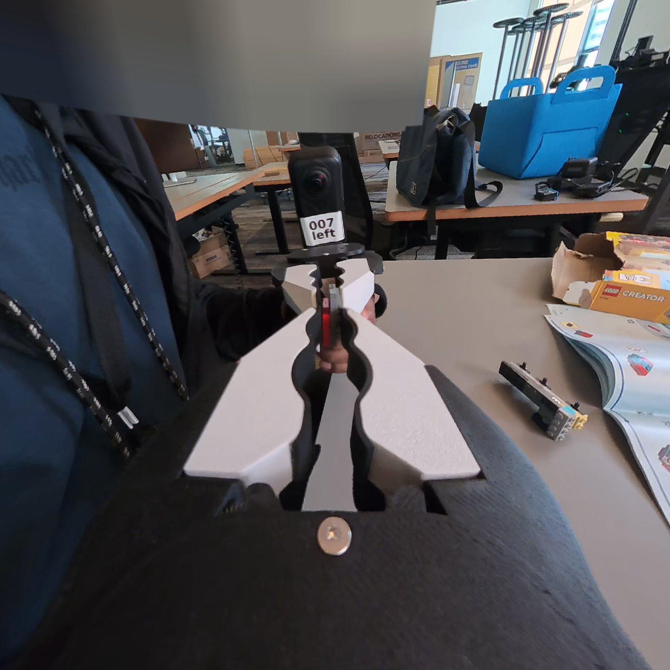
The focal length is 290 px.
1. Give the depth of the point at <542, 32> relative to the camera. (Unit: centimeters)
450.2
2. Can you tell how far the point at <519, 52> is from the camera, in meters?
4.784
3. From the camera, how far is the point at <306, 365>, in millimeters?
103
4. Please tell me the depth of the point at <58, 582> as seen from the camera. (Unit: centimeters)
15.7
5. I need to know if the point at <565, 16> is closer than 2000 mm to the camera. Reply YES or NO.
NO
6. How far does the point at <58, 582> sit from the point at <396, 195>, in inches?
50.5
